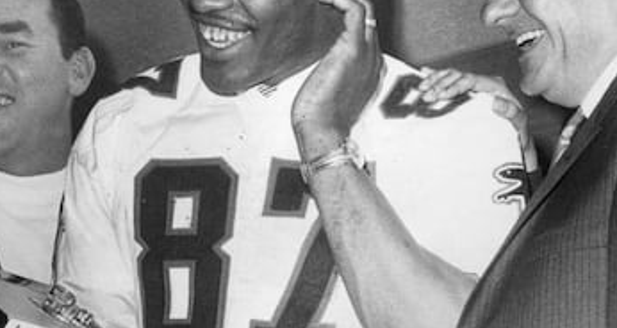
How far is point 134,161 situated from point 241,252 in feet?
0.88

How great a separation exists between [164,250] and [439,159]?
489 millimetres

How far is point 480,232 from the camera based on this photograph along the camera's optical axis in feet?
7.37

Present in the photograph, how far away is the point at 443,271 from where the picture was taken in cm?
218

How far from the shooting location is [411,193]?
2273mm

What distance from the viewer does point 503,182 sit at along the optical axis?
2269 millimetres

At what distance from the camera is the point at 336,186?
2.16 metres

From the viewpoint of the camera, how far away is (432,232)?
7.35 feet

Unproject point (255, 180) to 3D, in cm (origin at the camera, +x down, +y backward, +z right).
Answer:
(3, -236, -9)

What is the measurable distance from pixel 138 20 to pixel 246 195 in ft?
1.43

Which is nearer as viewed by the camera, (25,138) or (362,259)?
(362,259)

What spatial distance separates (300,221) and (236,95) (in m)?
0.26

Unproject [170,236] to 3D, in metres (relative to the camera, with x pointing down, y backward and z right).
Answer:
(0.12, -2.35, -0.24)

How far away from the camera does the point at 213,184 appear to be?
236 centimetres

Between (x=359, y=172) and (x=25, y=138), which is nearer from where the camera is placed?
(x=359, y=172)

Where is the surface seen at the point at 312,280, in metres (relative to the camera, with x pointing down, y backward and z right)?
(0.19, -2.28, 0.01)

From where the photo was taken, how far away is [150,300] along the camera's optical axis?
2.33m

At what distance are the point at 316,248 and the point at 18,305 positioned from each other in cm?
52

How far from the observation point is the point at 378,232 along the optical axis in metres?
2.15

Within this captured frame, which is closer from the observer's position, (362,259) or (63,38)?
(362,259)

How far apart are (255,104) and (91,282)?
42 centimetres
